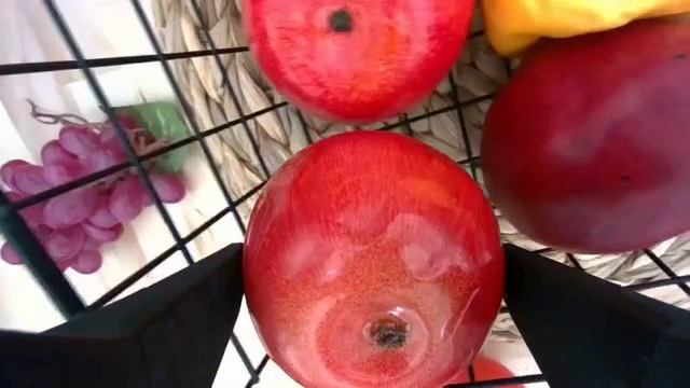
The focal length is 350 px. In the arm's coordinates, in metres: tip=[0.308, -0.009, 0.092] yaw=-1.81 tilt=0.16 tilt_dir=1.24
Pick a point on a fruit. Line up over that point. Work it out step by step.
Fruit: pixel (372, 267)
Where the gripper would land: (376, 256)
Error right in the picture ≈ 0.001 m
Error up in the picture ≈ 0.014 m (measured parallel to the ground, though from here the point appears below the landing spot)
Picture right, in the arm's axes = (cos(yaw), sin(yaw)) = (cos(-1.81), sin(-1.81)) = (-0.237, -0.972)
Picture up, in the arm's axes = (-sin(yaw), cos(yaw)) = (0.972, -0.237)
Move = error right × picture right + error up × picture up = 0.001 × (-0.237, -0.972) + 0.014 × (0.972, -0.237) = (0.013, -0.004) m
Target = tip + move = (0.308, -0.009) + (0.013, -0.004) = (0.321, -0.013) m
Distance to move = √(0.013² + (-0.004)²) = 0.014 m
Already lined up (within 0.02 m)? 0.014 < 0.02, so yes
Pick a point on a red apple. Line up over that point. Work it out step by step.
Red apple: pixel (356, 57)
Where the gripper would land: (376, 256)
Error right in the picture ≈ -0.008 m
Error up in the picture ≈ 0.058 m
Picture right, in the arm's axes = (cos(yaw), sin(yaw)) = (cos(-1.81), sin(-1.81)) = (-0.237, -0.972)
Picture up, in the arm's axes = (-sin(yaw), cos(yaw)) = (0.972, -0.237)
Move = error right × picture right + error up × picture up = -0.008 × (-0.237, -0.972) + 0.058 × (0.972, -0.237) = (0.058, -0.006) m
Target = tip + move = (0.308, -0.009) + (0.058, -0.006) = (0.366, -0.015) m
Distance to move = √(0.058² + (-0.006)²) = 0.058 m
Already lined up (within 0.02 m)? 0.058 ≥ 0.02, so no
